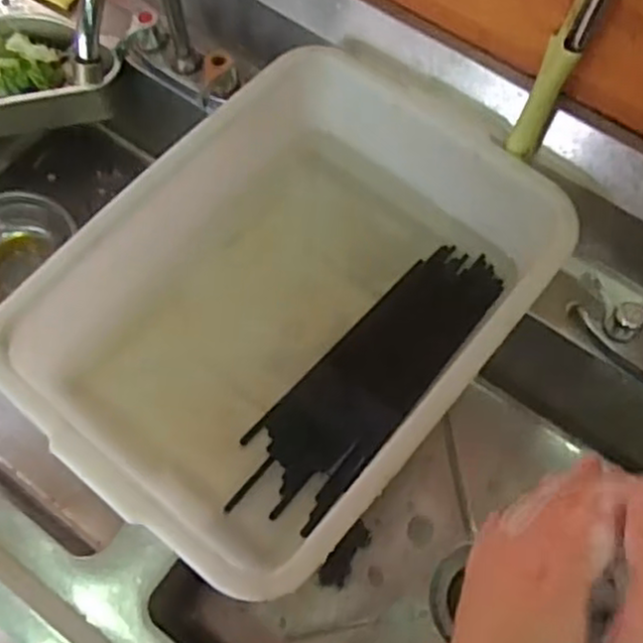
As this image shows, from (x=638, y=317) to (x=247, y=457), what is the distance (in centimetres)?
34.5

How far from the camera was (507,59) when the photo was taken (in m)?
0.592

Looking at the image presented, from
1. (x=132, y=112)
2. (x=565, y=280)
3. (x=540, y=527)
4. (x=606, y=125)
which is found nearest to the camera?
(x=540, y=527)

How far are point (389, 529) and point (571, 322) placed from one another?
0.943 ft

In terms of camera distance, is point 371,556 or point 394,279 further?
point 371,556

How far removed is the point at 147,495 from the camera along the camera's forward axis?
504mm

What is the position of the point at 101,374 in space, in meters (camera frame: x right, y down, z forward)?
(-0.179, 0.043, 0.586)

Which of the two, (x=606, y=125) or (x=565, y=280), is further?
(x=565, y=280)

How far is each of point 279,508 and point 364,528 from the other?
18.1 cm

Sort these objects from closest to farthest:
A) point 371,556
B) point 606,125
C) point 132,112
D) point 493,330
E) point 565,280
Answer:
point 493,330
point 606,125
point 565,280
point 371,556
point 132,112

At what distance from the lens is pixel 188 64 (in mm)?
718

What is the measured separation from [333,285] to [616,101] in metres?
0.274

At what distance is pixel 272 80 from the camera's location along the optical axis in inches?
24.06

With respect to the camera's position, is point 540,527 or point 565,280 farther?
point 565,280

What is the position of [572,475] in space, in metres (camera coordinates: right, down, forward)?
(0.139, 0.085, 0.401)

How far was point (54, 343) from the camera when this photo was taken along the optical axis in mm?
557

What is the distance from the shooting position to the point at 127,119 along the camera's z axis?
838mm

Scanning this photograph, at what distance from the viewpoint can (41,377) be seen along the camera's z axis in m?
0.551

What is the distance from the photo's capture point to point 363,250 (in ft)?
2.175

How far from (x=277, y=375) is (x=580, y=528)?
31.8 centimetres

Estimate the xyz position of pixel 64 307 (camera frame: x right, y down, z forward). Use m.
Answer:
(-0.200, -0.011, 0.560)

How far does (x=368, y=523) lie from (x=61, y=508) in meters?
0.322

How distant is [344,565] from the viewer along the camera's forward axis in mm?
735
